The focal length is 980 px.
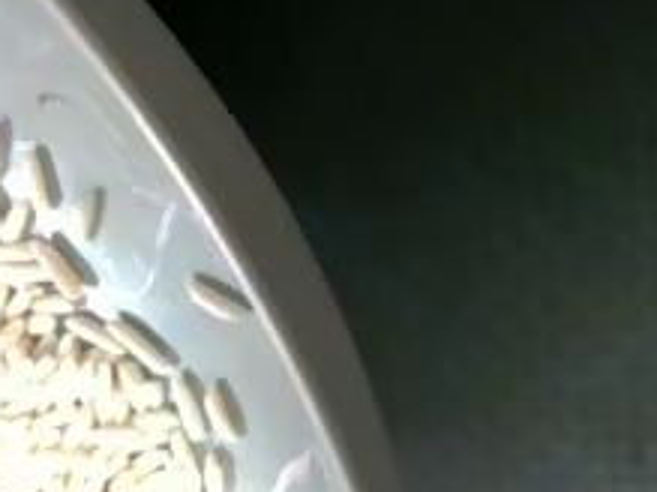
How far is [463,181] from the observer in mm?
167

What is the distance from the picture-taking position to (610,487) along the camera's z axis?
181mm

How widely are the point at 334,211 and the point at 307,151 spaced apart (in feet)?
0.039

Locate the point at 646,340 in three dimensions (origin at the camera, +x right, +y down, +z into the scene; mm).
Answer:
(56, 17, 167)

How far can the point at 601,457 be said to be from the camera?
0.179m

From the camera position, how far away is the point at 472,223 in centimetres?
17.0

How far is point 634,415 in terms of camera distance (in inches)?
6.81

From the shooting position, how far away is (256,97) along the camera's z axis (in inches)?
6.91

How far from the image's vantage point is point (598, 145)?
0.512 feet

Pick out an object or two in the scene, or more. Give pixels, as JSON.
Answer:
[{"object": "grey plate", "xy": [109, 88]}]

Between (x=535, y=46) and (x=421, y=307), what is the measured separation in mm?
53

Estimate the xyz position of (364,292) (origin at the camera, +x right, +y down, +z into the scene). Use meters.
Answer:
(0.007, 0.009, 0.183)

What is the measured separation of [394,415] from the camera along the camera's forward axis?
7.55 inches
